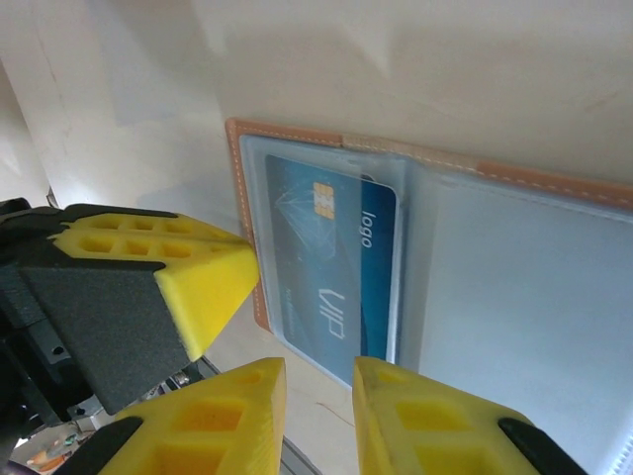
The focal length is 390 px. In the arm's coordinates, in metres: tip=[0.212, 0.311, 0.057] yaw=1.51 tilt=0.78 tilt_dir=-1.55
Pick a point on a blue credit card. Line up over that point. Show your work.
Blue credit card: pixel (326, 256)
Where the gripper would land: (398, 312)
Error right in the picture ~ -0.028 m
Error up in the picture ~ 0.006 m
Picture right, in the arm's axes = (cos(yaw), sin(yaw)) = (cos(1.51), sin(1.51)) = (0.061, 0.998)
Picture up, in the arm's axes = (-sin(yaw), cos(yaw)) = (-0.998, 0.061)
Move = error right * picture right + error up * picture up = -0.028 * (0.061, 0.998) + 0.006 * (-0.998, 0.061) = (-0.008, -0.028) m
Goal = tip + move = (0.212, 0.311) + (-0.008, -0.028) = (0.204, 0.283) m
Length of the move = sqrt((-0.008)**2 + (-0.028)**2) = 0.029 m
Lined up to begin with (within 0.02 m)? 0.029 >= 0.02, so no
